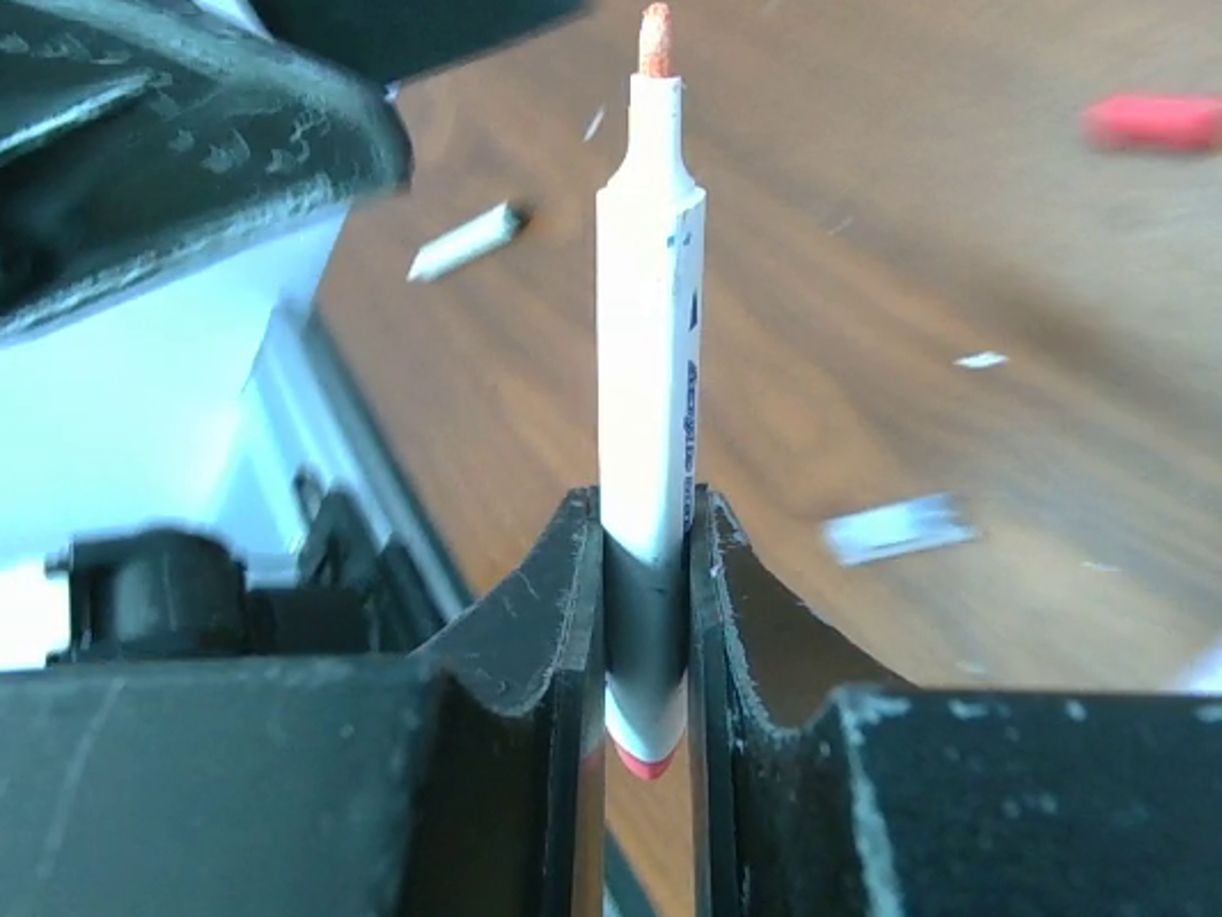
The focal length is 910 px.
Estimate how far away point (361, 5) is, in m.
0.18
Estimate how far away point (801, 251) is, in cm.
32.3
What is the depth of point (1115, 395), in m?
0.24
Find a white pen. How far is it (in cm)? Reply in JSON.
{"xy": [652, 202], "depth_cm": 9.8}
